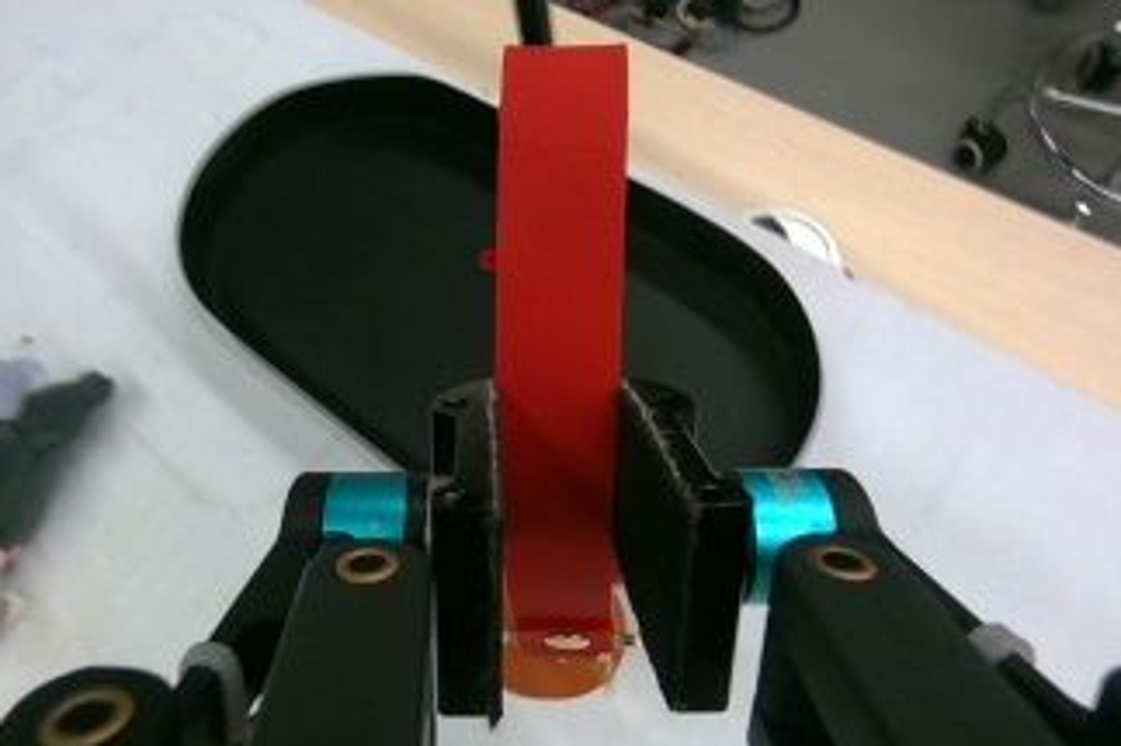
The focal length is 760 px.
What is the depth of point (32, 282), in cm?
38.3
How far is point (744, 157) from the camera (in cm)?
37.0
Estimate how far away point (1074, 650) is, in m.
0.25
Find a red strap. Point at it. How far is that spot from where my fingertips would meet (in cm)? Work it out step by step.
Where the fingertips would meet: pixel (537, 459), depth ≈ 11.2 cm
Red strap: pixel (563, 98), depth ≈ 9.3 cm
Forward = object depth - fingertip depth = 9.3 - 11.2 = -1.9 cm
Right of the fingertips ≈ 0.2 cm
Down from the fingertips ≈ -4.6 cm
Total distance = sqrt(forward^2 + right^2 + down^2) = sqrt((-1.9)^2 + 0.2^2 + (-4.6)^2) = 5.0 cm
